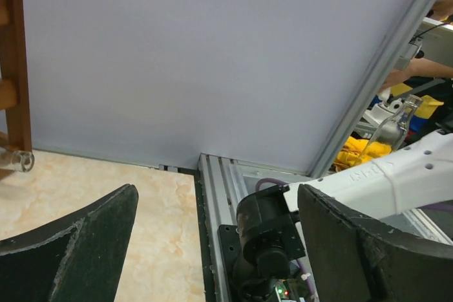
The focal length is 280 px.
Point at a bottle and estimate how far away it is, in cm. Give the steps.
Location: (389, 136)
Edge pixels: (379, 126), (402, 141)
Span in pixels = √((402 - 379)² + (141 - 126)²) = 27 px
Physical span ≈ 5.8 cm
Distance from the camera = focal length · physical span / span in pixels = 280 · 5.8 / 27 = 60.1 cm
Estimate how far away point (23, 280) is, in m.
0.063
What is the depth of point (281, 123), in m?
0.636
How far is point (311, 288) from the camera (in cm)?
42.4
